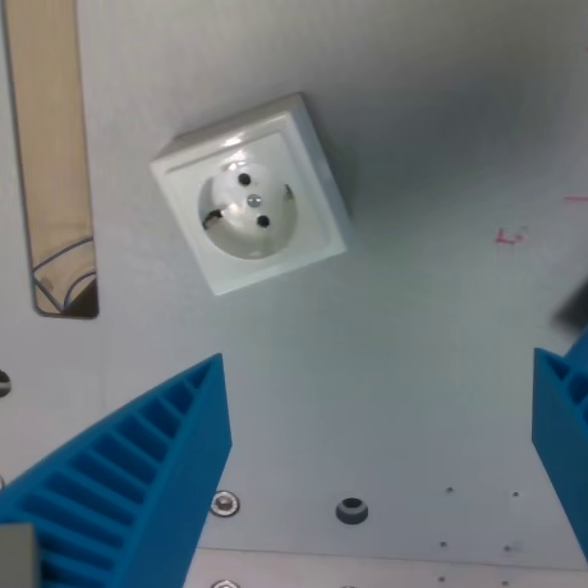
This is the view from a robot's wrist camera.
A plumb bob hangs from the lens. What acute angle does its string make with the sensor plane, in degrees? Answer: about 68 deg
